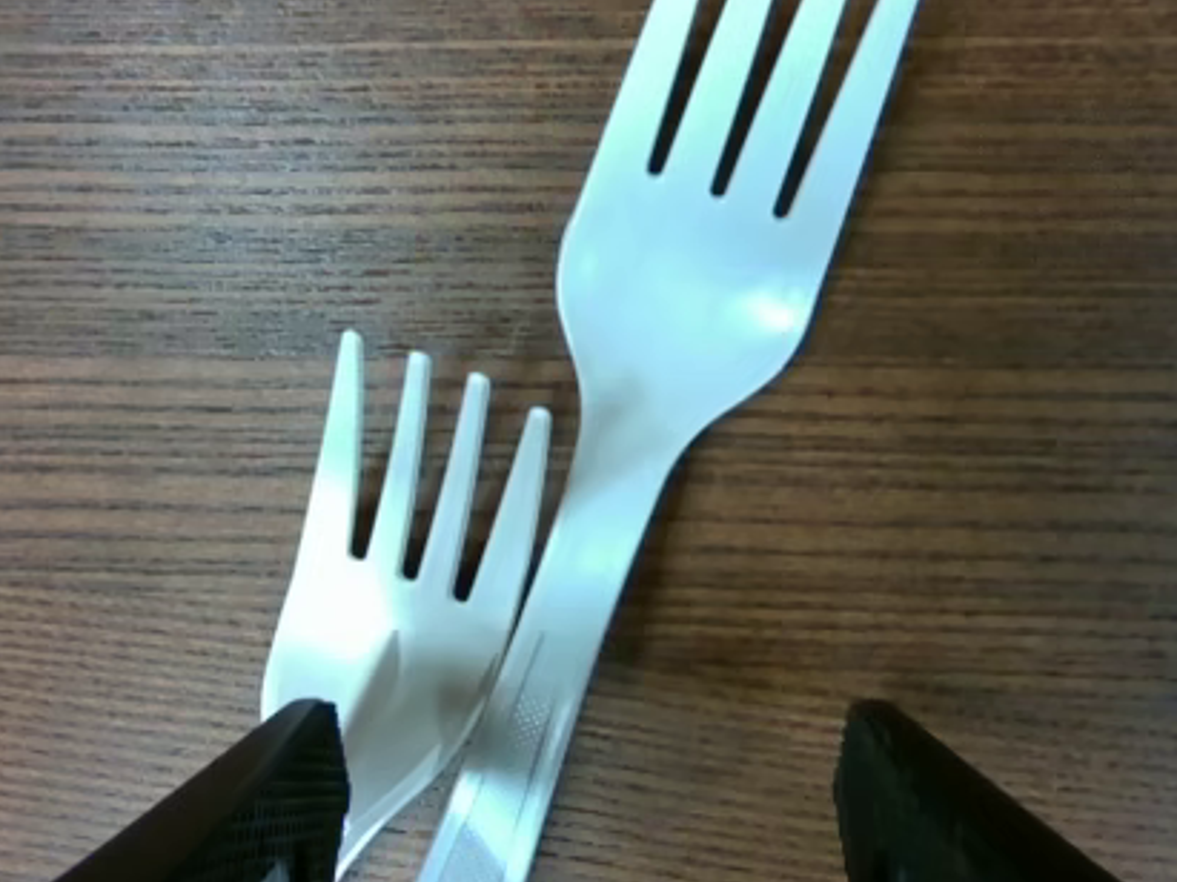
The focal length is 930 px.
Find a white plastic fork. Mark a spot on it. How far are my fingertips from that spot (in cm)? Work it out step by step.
Where the fingertips would meet: pixel (591, 745), depth ≈ 9.5 cm
White plastic fork: pixel (385, 651), depth ≈ 11.2 cm
Ahead = object depth - fingertip depth = 11.2 - 9.5 = 1.7 cm
Right of the fingertips ≈ -2.5 cm
Down from the fingertips ≈ -0.5 cm
Straight-line distance = √(ahead² + right² + down²) = √(1.7² + (-2.5)² + (-0.5)²) = 3.1 cm
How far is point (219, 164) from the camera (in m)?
0.107
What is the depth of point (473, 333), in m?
0.107
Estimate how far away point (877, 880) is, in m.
0.084
